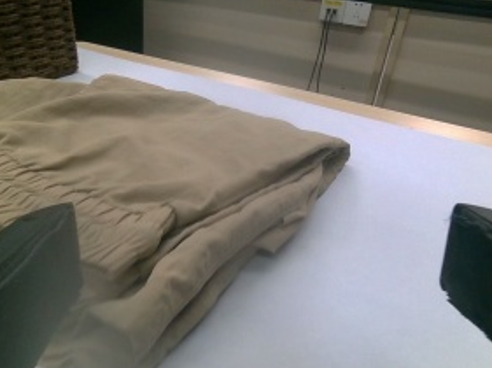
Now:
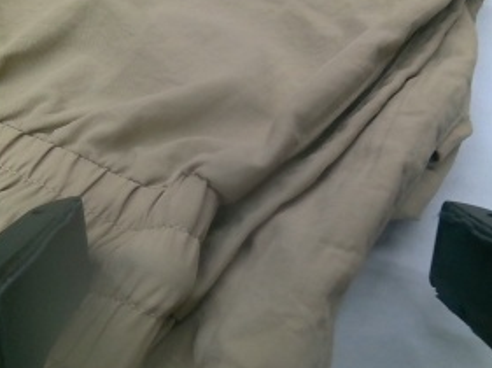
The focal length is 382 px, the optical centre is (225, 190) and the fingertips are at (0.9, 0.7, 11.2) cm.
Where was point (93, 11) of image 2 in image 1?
[121, 143]
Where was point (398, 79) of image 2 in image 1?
[270, 187]
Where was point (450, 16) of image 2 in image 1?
[306, 166]
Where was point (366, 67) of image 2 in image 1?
[254, 179]
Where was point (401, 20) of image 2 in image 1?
[274, 162]
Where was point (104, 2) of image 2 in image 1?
[128, 139]
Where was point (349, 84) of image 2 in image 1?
[245, 185]
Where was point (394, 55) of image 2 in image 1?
[274, 179]
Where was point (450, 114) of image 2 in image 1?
[291, 203]
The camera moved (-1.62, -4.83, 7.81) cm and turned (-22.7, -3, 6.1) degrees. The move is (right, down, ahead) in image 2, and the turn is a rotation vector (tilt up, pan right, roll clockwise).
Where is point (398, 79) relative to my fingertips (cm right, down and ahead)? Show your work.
Same point in image 1: (270, 187)
Lens distortion: small
Without the rotation = (270, 187) rotated by (22.7, 3, -6.1) degrees = (286, 20)
Shift in x = 286 - 398 = -112 px
Pixels from centre = 286 - 225 = 61 px
Depth = (focal length * move right - pixels from centre * move ahead) / shift = (382 * (-1.62) - 61 * 7.81) / (-112) = (-618.84 - 476.41) / (-112) = -1095.25 / (-112) = 9.8 cm
Right of the camera = (x - centre x) * depth / focal length = (398 - 225) * 9.8 / 382 = 4.4 cm
Down from the camera = (y - centre y) * depth / focal length = (79 - 190) * 9.8 / 382 = -2.8 cm
From the fingertips = (right, down, depth) - fingertips = (4.4, -2.8, 9.8) - (0.9, 0.7, 11.2) = (3.5, -3.5, -1.4) cm
If I closed now, would that point be between the fingertips? no
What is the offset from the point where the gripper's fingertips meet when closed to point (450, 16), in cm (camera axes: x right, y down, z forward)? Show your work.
Same point in image 1: (306, 166)
Lens distortion: small
Without the rotation = (306, 166) rotated by (22.7, 3, -6.1) degrees = (326, -11)
Shift in x = 326 - 450 = -124 px
Pixels from centre = 326 - 225 = 101 px
Depth = (focal length * move right - pixels from centre * move ahead) / shift = (382 * (-1.62) - 101 * 7.81) / (-124) = (-618.84 - 788.81) / (-124) = -1407.65 / (-124) = 11.4 cm
Right of the camera = (x - centre x) * depth / focal length = (450 - 225) * 11.4 / 382 = 6.7 cm
Down from the camera = (y - centre y) * depth / focal length = (16 - 190) * 11.4 / 382 = -5.2 cm
From the fingertips = (right, down, depth) - fingertips = (6.7, -5.2, 11.4) - (0.9, 0.7, 11.2) = (5.8, -5.9, 0.2) cm
If I closed now, would that point be between the fingertips? no
